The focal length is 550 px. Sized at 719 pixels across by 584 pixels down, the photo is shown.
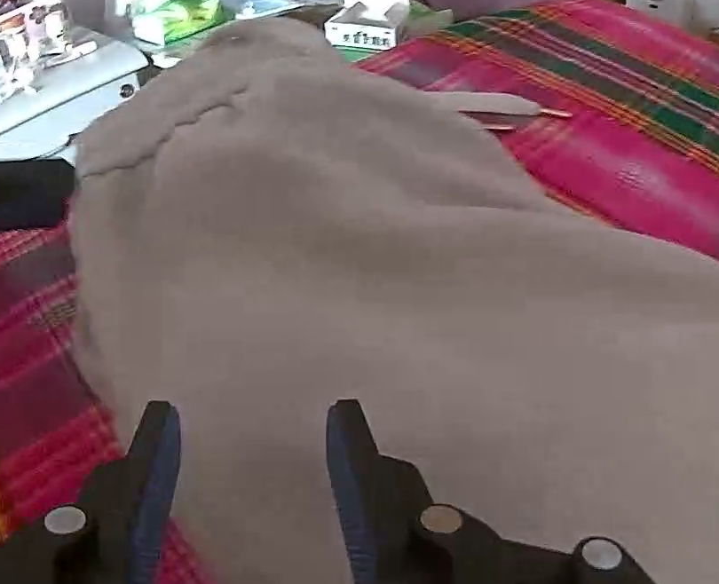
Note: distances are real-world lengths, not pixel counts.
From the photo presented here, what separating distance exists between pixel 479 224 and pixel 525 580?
141 millimetres

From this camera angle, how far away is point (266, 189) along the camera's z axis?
0.19 meters

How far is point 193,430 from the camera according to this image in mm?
157

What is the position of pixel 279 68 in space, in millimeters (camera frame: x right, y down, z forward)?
(-31, -93, 213)

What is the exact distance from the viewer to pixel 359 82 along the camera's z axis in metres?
0.21

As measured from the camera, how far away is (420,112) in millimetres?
217

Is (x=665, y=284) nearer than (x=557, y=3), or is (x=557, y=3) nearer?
(x=665, y=284)

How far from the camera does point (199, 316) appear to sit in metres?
0.17

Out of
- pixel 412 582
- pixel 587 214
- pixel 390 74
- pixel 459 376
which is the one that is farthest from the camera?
pixel 390 74

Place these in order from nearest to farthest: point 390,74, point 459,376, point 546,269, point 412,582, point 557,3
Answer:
point 412,582
point 459,376
point 546,269
point 390,74
point 557,3

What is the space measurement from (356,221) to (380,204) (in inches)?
0.49

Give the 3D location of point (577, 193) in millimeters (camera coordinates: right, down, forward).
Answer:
(116, -49, 268)

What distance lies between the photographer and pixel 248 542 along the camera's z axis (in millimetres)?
143

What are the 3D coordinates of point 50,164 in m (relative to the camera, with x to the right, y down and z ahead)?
(-0.117, -0.049, 0.181)

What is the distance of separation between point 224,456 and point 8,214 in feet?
0.47

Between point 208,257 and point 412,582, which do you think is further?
point 208,257

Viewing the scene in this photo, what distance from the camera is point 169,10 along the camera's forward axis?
75.7 cm

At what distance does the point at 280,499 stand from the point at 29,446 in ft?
0.33

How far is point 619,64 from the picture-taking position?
39.6cm

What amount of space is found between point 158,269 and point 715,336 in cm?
21.6

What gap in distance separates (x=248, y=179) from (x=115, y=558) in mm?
148

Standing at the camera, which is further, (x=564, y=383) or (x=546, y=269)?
(x=546, y=269)

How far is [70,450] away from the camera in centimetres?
16.9
